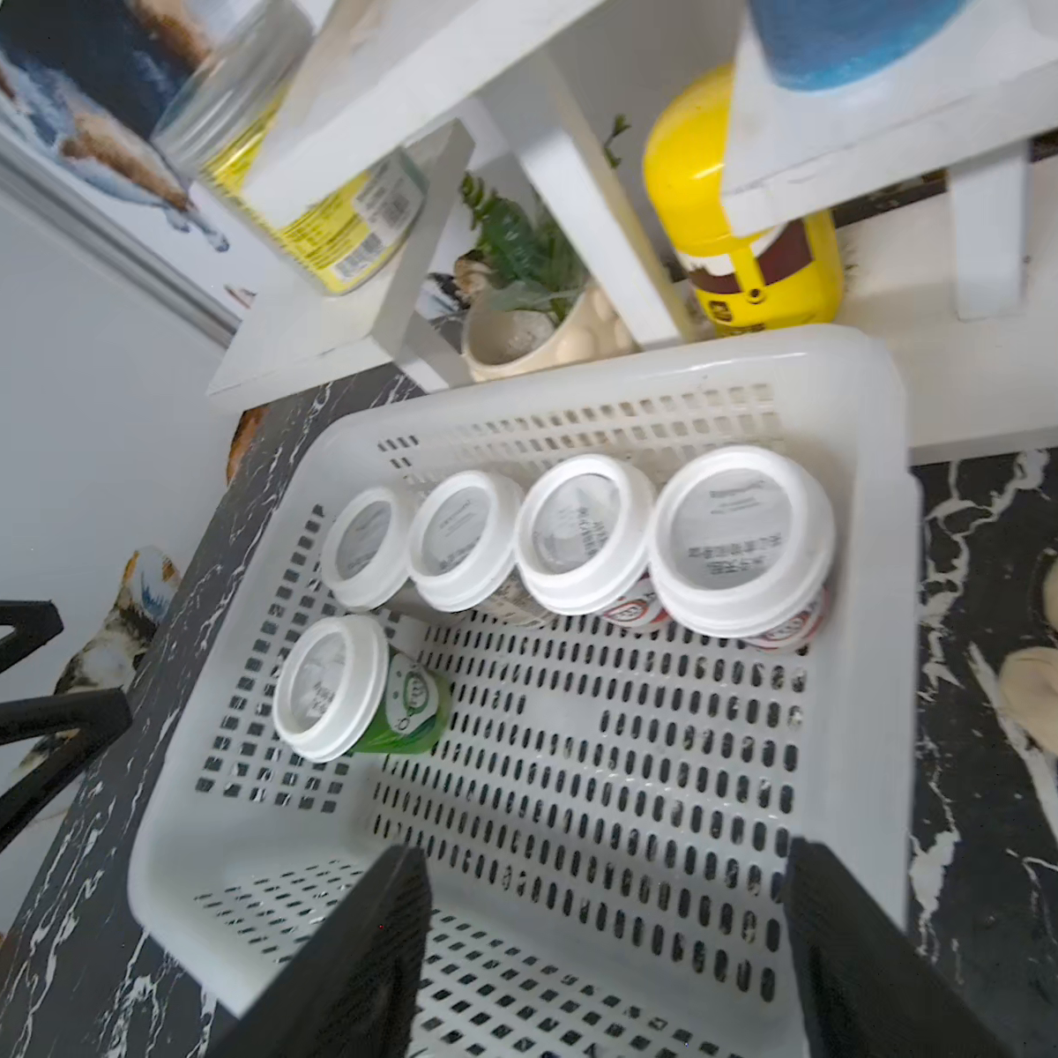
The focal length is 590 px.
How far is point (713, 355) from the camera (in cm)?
23.8
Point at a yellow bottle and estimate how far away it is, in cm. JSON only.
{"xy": [764, 280], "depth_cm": 28.4}
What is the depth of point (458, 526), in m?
0.322
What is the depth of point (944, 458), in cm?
27.8
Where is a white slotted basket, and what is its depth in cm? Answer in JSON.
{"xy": [617, 787], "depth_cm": 29.1}
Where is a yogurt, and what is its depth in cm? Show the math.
Position in the image: (741, 523)
Edge pixels: (732, 637), (752, 446)
Size in pixels = sqrt((752 - 732)**2 + (637 - 446)**2) = 192 px
Actual size ~ 7.0 cm
Depth = focal length * actual size / size in pixels = 590 * 7.0 / 192 = 21.5 cm
